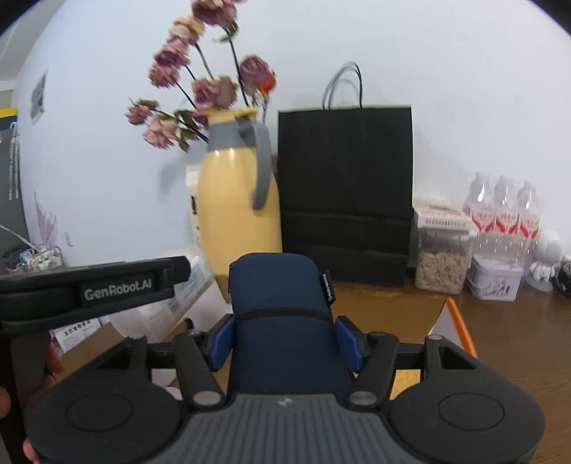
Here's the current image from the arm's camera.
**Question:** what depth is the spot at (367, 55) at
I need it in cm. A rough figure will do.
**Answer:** 43 centimetres or so.

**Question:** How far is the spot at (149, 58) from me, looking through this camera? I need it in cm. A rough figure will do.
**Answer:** That's 60 centimetres.

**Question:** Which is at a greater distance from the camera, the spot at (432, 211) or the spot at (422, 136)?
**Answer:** Farther: the spot at (422, 136)

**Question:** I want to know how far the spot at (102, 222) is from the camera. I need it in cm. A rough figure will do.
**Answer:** The camera is 94 centimetres from the spot at (102, 222).

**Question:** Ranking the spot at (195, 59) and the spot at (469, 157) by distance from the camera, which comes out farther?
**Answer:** The spot at (195, 59) is deeper.

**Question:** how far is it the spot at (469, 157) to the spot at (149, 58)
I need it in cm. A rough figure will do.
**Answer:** roughly 97 centimetres

